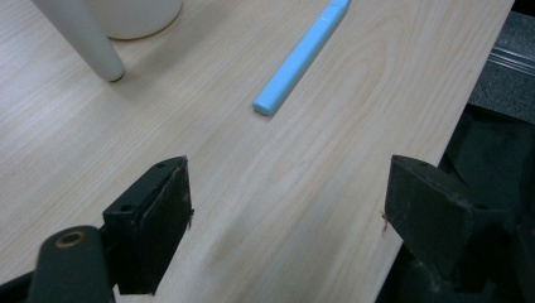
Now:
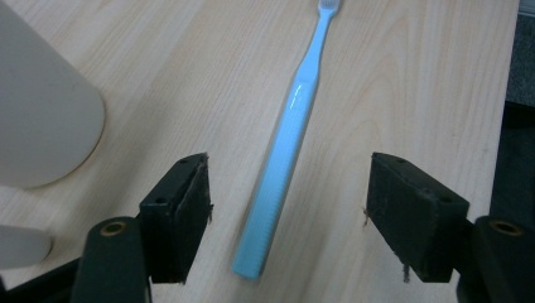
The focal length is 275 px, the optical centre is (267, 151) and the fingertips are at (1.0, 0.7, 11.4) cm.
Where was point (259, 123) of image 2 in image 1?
[294, 29]
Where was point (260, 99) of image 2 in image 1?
[299, 16]
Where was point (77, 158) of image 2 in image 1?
[156, 25]
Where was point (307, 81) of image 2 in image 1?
[338, 6]
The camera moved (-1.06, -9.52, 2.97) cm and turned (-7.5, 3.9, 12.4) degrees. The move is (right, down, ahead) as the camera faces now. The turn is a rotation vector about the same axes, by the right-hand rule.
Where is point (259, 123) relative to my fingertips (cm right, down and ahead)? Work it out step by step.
In image 1: (294, 29)
Lens distortion: small
Without the rotation = (294, 29) rotated by (7.5, -3.9, -12.4) degrees = (244, -18)
Parallax in y = -18 - 123 = -141 px
Pixels from centre = -18 - 151 = -169 px
Depth = (focal length · move down - pixels from centre · move ahead) / parallax = (275 · (-9.52) - (-169) · 2.97) / (-141) = (-2618 - (-501.93)) / (-141) = -2116.07 / (-141) = 15.0 cm
Right of the camera = (x - centre x) · depth / focal length = (259 - 267) · 15.0 / 275 = -0.4 cm
Down from the camera = (y - centre y) · depth / focal length = (123 - 151) · 15.0 / 275 = -1.5 cm
From the fingertips = (right, down, depth) - fingertips = (-0.4, -1.5, 15.0) - (1.0, 0.7, 11.4) = (-1.4, -2.2, 3.6) cm
Between the fingers? no
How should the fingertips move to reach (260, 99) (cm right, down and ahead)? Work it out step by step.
In image 1: (299, 16)
Lens distortion: small
Without the rotation = (299, 16) rotated by (7.5, -3.9, -12.4) degrees = (246, -34)
Parallax in y = -34 - 99 = -133 px
Pixels from centre = -34 - 151 = -185 px
Depth = (focal length · move down - pixels from centre · move ahead) / parallax = (275 · (-9.52) - (-185) · 2.97) / (-133) = (-2618 - (-549.45)) / (-133) = -2068.55 / (-133) = 15.6 cm
Right of the camera = (x - centre x) · depth / focal length = (260 - 267) · 15.6 / 275 = -0.4 cm
Down from the camera = (y - centre y) · depth / focal length = (99 - 151) · 15.6 / 275 = -2.9 cm
From the fingertips = (right, down, depth) - fingertips = (-0.4, -2.9, 15.6) - (1.0, 0.7, 11.4) = (-1.4, -3.6, 4.2) cm
Between the fingers? no
